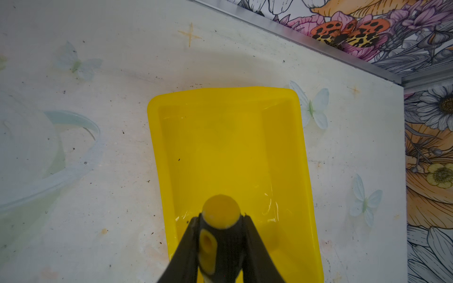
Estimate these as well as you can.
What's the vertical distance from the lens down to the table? 23.0 centimetres
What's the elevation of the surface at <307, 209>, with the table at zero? 7.5 centimetres
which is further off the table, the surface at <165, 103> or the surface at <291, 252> the surface at <165, 103>
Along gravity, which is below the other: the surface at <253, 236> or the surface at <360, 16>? the surface at <360, 16>
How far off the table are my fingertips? 13.8 centimetres
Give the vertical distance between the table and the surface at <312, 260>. 7.0 centimetres
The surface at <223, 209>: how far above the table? 15.9 centimetres
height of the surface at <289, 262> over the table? 3.9 centimetres
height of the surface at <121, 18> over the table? 0.0 centimetres
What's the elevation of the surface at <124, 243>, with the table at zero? 0.0 centimetres
